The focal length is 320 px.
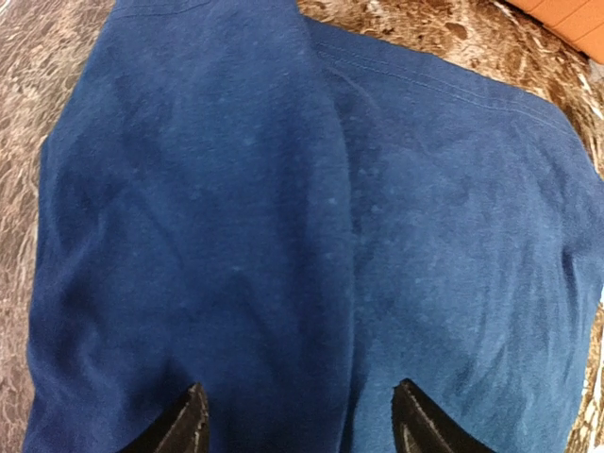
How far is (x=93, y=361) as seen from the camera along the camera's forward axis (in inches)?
3.56

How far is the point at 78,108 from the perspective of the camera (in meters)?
0.11

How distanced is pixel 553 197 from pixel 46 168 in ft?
0.75

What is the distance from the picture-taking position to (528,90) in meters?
0.15

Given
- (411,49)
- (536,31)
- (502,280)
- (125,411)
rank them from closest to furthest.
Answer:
(125,411) < (502,280) < (411,49) < (536,31)

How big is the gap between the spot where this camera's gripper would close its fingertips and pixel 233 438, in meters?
0.03

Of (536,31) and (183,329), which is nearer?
(183,329)

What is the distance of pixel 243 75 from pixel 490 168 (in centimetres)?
11.5

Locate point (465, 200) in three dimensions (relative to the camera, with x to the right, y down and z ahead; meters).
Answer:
(0.072, -0.011, 0.123)

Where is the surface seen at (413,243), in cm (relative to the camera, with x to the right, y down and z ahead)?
(4.3, 0.5, 11.2)

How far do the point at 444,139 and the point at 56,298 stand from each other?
0.17 metres

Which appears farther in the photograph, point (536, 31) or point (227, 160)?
point (536, 31)

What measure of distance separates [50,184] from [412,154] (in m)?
0.14

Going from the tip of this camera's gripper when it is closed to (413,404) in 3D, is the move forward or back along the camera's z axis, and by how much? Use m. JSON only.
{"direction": "back", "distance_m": 0.020}

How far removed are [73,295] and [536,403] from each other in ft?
0.64

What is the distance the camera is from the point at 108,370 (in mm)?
91

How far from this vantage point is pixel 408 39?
0.15m

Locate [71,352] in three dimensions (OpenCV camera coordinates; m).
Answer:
(-0.078, 0.044, 0.089)

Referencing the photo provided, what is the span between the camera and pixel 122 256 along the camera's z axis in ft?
0.32

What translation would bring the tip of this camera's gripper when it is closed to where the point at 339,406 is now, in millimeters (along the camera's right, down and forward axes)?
(12, 3, 1)

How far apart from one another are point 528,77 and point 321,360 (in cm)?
21.2

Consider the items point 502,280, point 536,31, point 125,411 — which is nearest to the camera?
point 125,411

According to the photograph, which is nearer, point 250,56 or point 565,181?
point 250,56

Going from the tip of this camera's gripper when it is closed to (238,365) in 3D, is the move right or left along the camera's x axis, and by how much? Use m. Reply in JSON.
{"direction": "left", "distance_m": 0.020}

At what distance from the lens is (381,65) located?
0.14 metres

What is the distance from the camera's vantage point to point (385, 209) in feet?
0.37

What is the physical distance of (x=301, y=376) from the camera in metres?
0.09
